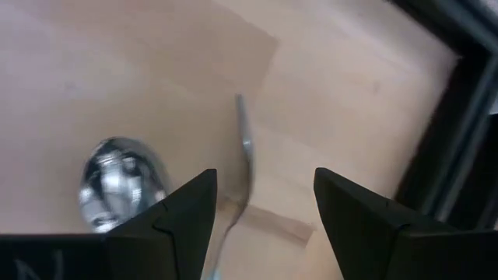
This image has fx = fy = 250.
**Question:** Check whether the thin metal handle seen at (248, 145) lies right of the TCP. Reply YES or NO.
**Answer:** NO

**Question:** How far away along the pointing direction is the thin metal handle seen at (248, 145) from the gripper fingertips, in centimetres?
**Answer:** roughly 3.2 centimetres

